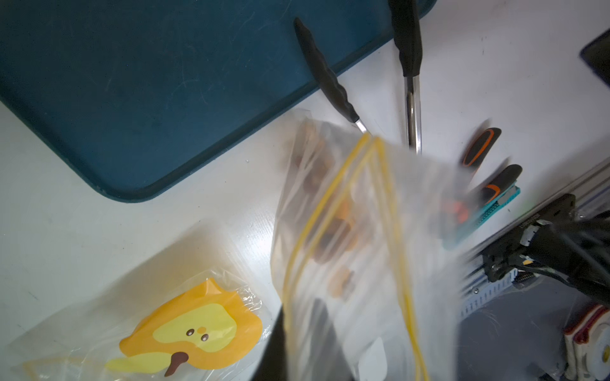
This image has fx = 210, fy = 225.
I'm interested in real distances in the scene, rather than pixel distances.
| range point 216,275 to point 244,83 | 0.194 metres |
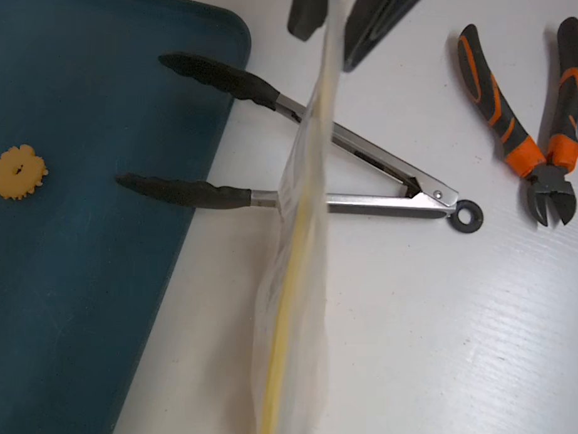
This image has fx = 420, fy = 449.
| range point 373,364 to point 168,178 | 0.194 metres |
